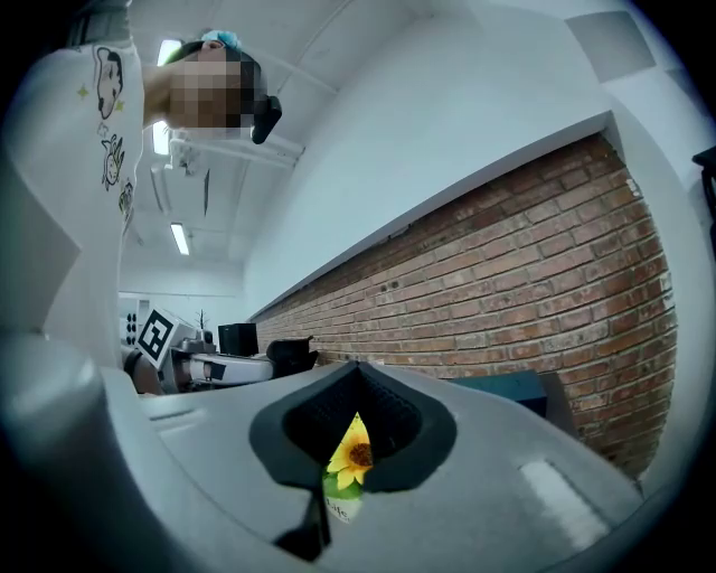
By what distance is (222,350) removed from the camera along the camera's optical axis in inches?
75.70

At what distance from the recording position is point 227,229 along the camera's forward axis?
2817mm

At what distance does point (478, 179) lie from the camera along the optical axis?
0.43 metres

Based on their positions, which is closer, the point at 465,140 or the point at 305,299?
the point at 465,140

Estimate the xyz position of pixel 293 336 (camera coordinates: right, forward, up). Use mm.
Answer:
(-671, 1672, -558)

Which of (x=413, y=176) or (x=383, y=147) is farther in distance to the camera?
(x=383, y=147)

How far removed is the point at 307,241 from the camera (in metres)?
1.19

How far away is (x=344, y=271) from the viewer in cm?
107.2

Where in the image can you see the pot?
(340, 505)

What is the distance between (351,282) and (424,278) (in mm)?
461

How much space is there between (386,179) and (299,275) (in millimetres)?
922

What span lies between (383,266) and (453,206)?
421 mm

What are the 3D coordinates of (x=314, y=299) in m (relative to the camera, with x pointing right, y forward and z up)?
(-0.345, 1.339, -0.131)

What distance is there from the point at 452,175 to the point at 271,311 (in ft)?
8.44

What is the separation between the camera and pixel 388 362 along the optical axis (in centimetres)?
78.7

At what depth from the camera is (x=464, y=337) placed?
1.772ft

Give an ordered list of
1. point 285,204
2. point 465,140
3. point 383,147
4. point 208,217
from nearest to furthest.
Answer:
point 465,140, point 383,147, point 285,204, point 208,217

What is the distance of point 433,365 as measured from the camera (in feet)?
2.03
